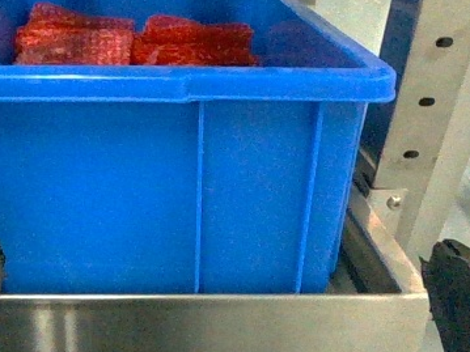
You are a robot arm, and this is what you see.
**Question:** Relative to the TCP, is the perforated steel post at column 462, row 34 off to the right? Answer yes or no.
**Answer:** yes

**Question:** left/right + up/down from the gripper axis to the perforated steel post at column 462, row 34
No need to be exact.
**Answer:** right: 20 centimetres, then down: 6 centimetres

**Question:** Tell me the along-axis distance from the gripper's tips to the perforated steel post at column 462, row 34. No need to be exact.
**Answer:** 29 centimetres

